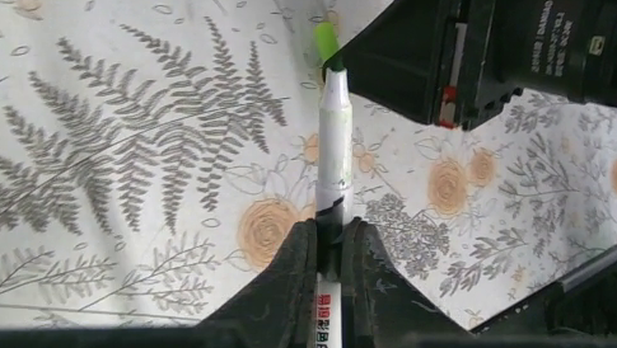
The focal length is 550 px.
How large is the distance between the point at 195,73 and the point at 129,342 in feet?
0.848

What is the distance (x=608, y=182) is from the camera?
1.698 ft

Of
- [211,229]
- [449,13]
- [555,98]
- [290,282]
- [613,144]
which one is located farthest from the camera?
[613,144]

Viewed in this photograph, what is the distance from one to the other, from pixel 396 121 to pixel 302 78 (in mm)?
77

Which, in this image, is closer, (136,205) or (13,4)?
(13,4)

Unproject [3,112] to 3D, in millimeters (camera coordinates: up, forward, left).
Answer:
(26, 235, 126)

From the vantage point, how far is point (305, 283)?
98 millimetres

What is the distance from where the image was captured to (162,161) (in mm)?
272

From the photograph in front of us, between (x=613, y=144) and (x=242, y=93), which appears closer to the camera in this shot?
(x=242, y=93)

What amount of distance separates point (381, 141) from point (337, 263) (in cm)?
22.9

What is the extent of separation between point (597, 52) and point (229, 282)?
0.673 feet

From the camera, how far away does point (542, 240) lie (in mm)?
453

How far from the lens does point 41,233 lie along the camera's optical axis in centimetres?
24.2

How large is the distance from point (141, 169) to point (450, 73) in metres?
0.152

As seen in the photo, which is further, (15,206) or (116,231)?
(116,231)

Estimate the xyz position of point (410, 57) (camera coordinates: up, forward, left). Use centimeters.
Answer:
(5.8, 26.8, -5.1)

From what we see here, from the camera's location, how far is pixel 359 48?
0.936 ft

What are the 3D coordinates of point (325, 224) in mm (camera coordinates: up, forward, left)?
(-12, 133, -4)

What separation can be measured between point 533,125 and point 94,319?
362mm

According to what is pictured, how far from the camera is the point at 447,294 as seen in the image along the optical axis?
38.5 cm

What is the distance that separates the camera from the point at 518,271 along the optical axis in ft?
1.422

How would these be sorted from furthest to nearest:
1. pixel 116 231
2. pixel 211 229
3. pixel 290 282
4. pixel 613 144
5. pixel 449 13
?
pixel 613 144, pixel 211 229, pixel 116 231, pixel 449 13, pixel 290 282

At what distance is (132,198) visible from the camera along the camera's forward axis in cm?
26.4
